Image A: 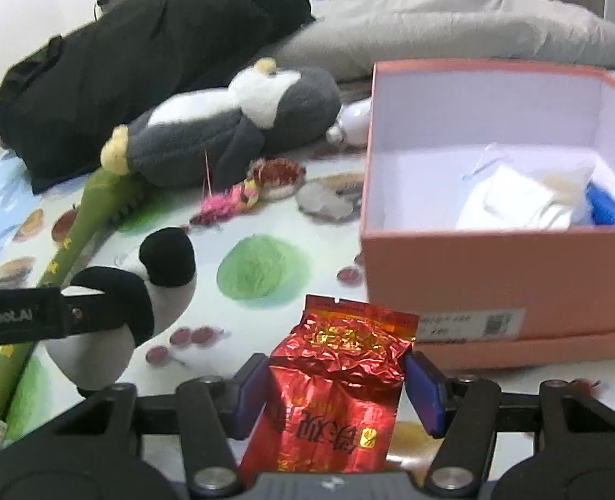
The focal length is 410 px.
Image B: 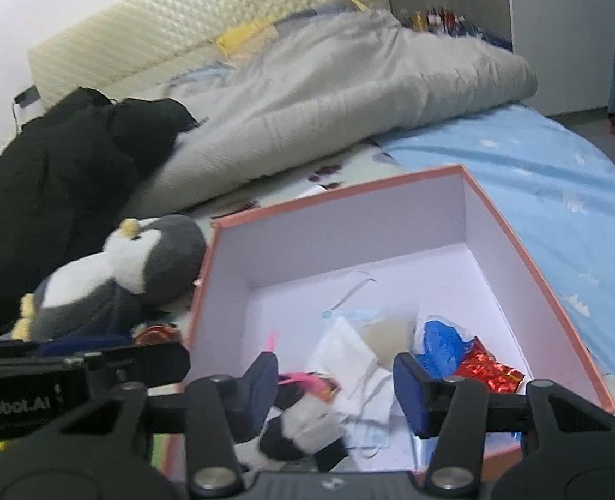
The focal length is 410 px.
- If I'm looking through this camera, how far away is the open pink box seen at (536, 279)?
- Approximately 294 millimeters
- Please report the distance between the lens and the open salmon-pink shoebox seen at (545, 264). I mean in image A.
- Approximately 189 millimeters
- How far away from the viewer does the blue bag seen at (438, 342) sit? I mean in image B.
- Approximately 350 millimeters
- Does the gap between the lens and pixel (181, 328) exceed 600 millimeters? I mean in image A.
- No
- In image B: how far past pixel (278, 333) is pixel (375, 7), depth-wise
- Approximately 1185 millimeters
